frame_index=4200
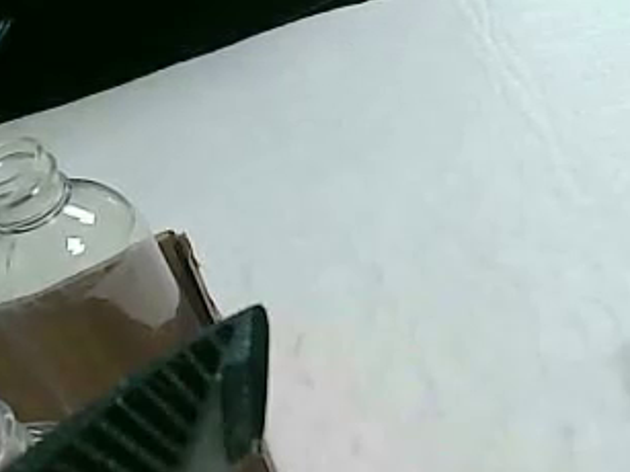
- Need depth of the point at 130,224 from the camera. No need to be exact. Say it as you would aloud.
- Twenty-three centimetres.
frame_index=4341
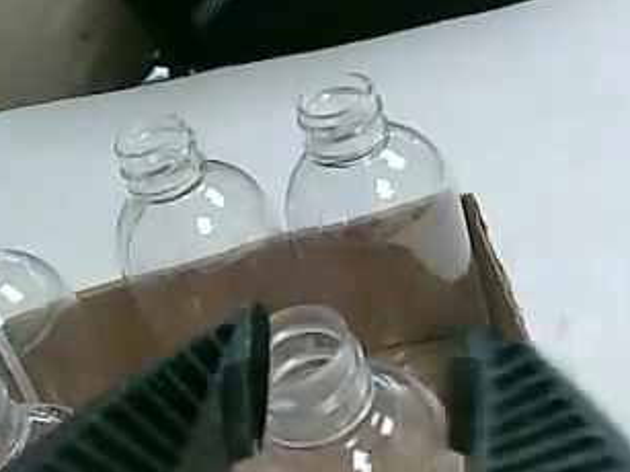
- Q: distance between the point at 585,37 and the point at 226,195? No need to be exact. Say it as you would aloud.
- Twenty-eight centimetres.
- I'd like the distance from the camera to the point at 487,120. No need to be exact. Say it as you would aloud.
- Forty-one centimetres.
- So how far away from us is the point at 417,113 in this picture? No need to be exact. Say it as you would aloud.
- Forty-three centimetres.
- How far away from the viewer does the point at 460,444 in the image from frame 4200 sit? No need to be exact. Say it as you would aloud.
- Twenty-seven centimetres.
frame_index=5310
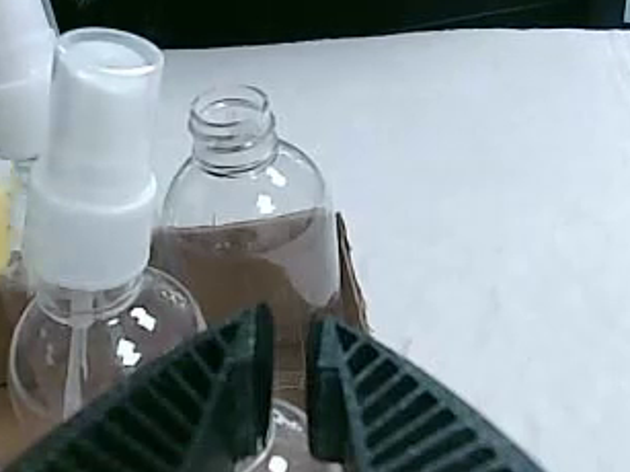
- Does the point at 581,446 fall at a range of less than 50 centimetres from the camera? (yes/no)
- Yes.
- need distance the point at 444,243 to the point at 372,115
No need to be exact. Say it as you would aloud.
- Ten centimetres.
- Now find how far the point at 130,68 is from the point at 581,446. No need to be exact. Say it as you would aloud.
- Nineteen centimetres.
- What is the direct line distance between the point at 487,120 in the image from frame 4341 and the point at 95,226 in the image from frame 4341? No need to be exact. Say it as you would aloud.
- Nineteen centimetres.
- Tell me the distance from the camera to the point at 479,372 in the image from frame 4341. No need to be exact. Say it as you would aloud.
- Twelve centimetres.
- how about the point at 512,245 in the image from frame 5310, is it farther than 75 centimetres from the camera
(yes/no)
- No.
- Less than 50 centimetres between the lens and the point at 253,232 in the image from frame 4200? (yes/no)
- Yes.
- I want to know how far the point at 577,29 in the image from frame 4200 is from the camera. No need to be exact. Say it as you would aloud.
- Forty-one centimetres.
